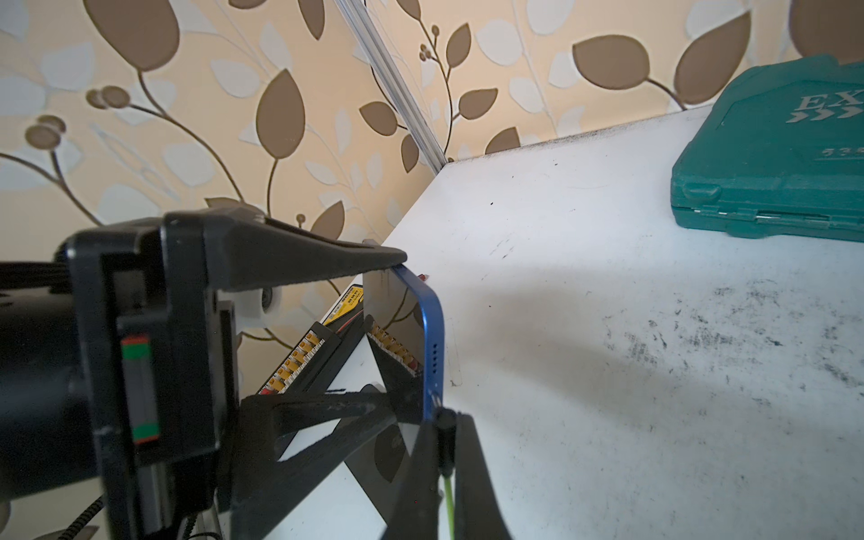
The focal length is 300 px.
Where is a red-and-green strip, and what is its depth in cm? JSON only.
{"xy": [140, 387], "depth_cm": 9.3}
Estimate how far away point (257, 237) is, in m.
0.102
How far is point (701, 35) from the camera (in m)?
0.376
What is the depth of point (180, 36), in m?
0.449
